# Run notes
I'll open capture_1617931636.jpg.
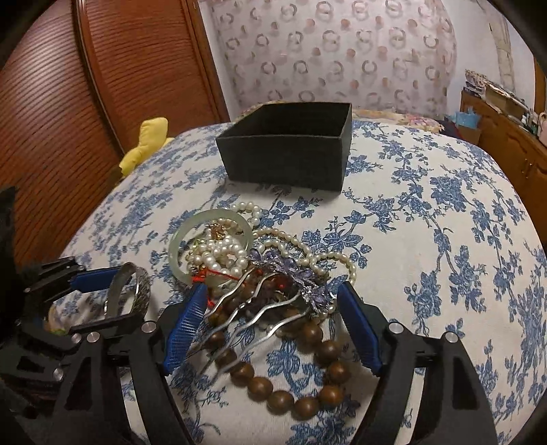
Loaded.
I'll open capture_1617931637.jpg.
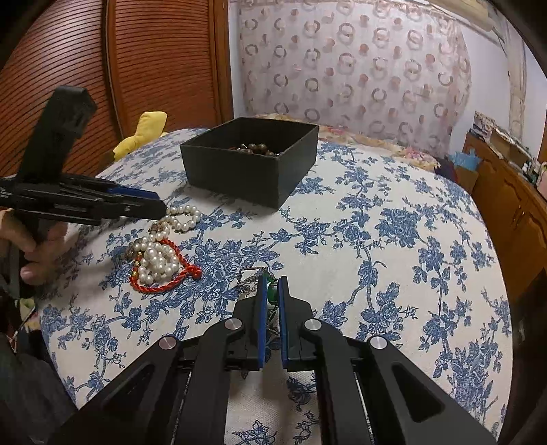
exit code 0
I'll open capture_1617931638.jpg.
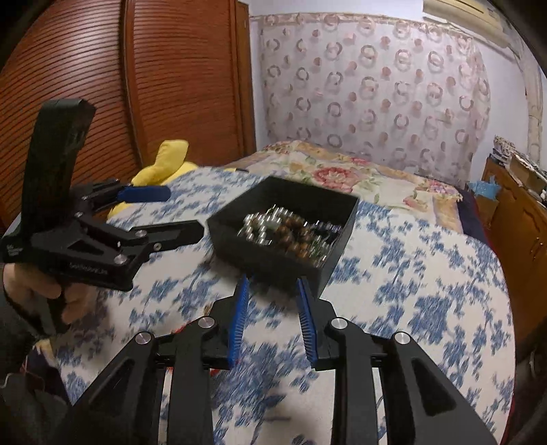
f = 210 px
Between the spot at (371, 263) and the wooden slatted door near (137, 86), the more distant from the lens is the wooden slatted door near (137, 86).
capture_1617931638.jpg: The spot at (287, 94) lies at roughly 72in from the camera.
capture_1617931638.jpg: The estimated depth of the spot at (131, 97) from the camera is 23in.
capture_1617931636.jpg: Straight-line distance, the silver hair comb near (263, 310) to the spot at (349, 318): 2in.
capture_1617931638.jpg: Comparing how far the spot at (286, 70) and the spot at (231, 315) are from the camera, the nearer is the spot at (231, 315).
